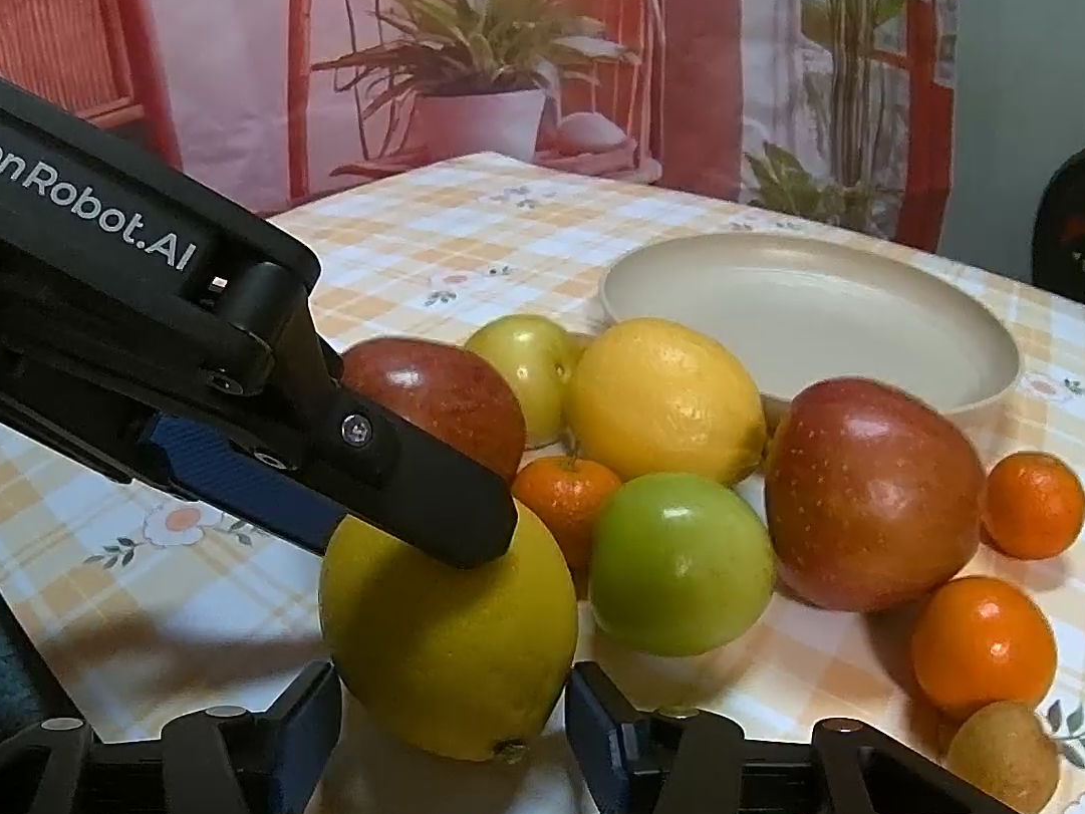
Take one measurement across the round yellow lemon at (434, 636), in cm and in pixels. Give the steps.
True span: about 4.7 cm
Opposite edges: (327, 646), (577, 625)
Span in pixels = sqrt((577 - 327)^2 + (646 - 625)^2) = 251 px
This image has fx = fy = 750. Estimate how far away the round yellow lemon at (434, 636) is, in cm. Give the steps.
Depth = focal length * true span / span in pixels = 750 * 4.7 / 251 = 14.0 cm
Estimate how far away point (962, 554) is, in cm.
15.1
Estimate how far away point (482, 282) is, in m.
0.404
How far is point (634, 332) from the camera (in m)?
0.222
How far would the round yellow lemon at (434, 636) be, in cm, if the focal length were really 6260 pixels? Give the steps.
Depth = focal length * true span / span in pixels = 6260 * 4.7 / 251 = 117.2 cm
